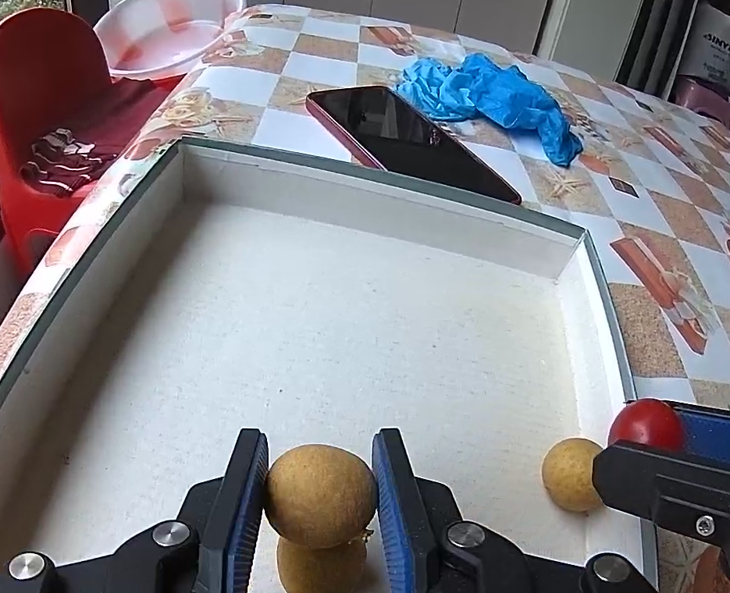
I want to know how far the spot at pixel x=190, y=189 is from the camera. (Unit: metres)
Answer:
0.232 m.
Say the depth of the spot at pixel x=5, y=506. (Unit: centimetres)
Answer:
11.2 cm.
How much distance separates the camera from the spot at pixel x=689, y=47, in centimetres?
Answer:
125.6 cm.
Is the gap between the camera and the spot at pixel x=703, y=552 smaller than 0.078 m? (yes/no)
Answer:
No.
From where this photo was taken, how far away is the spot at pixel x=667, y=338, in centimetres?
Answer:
23.4 cm.
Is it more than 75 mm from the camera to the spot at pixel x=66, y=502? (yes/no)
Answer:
Yes.
